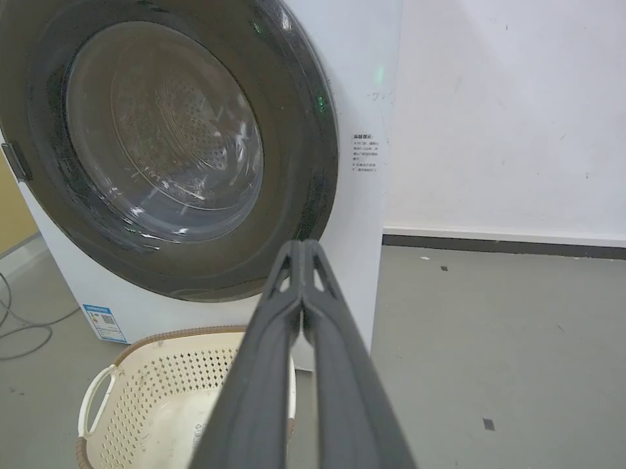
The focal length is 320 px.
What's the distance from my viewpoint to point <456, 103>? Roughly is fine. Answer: 814 mm
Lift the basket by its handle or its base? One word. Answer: Handle
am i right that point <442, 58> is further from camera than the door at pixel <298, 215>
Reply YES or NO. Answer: YES
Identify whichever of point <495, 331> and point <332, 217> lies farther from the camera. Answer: Point <495, 331>
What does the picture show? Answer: A grey gripper points toward a white front-loading washing machine with a round dark-rimmed door, with a cream perforated basket on the grey floor in front of it.
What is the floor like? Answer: Smooth grey floor
